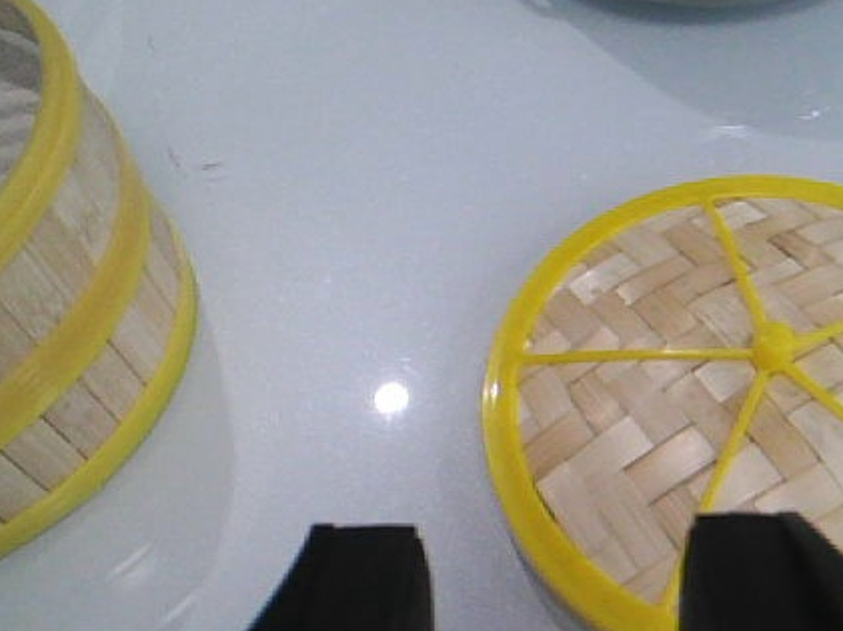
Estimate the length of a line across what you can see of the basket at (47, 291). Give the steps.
Physical size ≈ 18.9 cm
Edges: (47, 19), (47, 525)
Size in the image = 525 − 19 = 506 px
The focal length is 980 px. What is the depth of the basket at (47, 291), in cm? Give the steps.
Distance from the camera = focal length × physical size ÷ size in the image = 980 × 18.9 ÷ 506 = 36.6 cm
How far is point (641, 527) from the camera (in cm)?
34.0
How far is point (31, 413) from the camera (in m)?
0.35
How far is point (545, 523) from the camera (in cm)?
34.9
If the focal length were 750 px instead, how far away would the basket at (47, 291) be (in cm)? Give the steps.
Distance from the camera = focal length × physical size ÷ size in the image = 750 × 18.9 ÷ 506 = 28.0 cm
